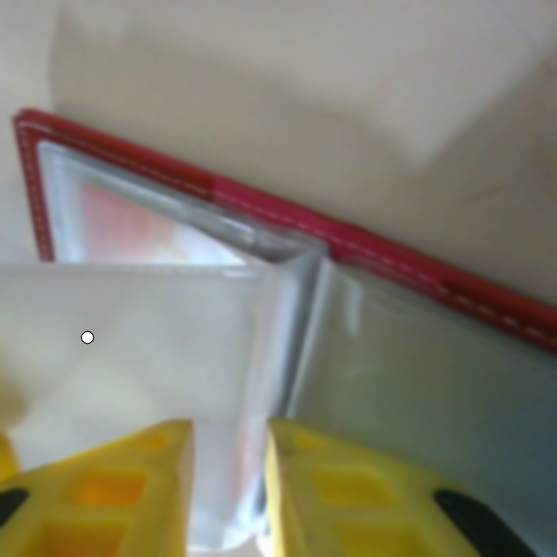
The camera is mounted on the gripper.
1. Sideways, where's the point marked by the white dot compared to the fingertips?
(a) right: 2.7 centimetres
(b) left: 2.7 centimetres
b
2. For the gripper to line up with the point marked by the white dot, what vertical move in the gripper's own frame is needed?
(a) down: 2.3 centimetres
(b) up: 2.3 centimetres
b
